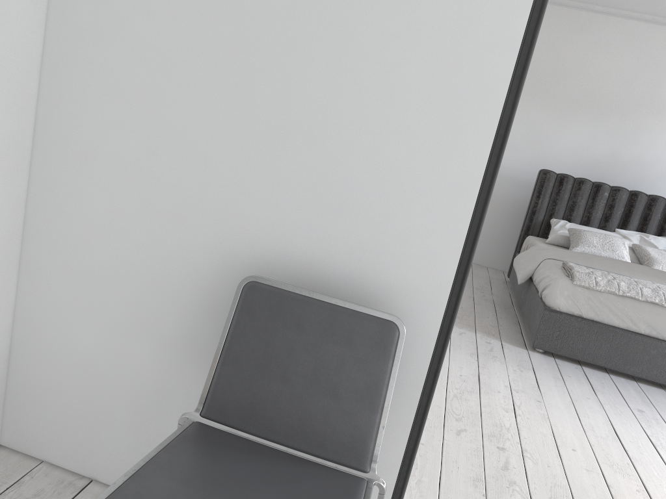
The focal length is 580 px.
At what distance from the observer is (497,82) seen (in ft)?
4.28

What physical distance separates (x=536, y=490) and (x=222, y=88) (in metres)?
1.89

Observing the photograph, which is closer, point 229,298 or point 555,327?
point 229,298

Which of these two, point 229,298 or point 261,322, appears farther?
point 229,298

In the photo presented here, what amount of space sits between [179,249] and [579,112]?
211 inches

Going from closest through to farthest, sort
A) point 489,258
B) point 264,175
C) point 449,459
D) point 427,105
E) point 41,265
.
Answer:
point 427,105 < point 264,175 < point 41,265 < point 449,459 < point 489,258

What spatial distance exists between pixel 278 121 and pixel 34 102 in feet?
2.26

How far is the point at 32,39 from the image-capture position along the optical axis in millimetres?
1496

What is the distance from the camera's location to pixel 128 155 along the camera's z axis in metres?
1.54

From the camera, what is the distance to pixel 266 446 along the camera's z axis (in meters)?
1.34

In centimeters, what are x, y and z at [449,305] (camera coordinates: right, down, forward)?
(33, 16, 164)

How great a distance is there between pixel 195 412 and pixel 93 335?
46cm

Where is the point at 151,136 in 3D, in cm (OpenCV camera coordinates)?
(-47, -29, 151)

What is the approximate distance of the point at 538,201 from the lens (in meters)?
5.59

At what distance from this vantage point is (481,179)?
1.35 meters

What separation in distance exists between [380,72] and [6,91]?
3.09 feet

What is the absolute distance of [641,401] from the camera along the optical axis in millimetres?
3425

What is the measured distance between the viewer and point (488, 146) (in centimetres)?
133

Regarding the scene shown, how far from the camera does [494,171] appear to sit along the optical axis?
1490 millimetres

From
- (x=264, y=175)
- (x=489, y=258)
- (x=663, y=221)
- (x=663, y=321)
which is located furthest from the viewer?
(x=489, y=258)

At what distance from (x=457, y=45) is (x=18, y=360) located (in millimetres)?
1523

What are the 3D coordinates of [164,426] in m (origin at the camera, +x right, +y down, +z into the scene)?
(-0.48, 0.51, 1.66)

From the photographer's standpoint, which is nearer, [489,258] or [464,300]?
[464,300]
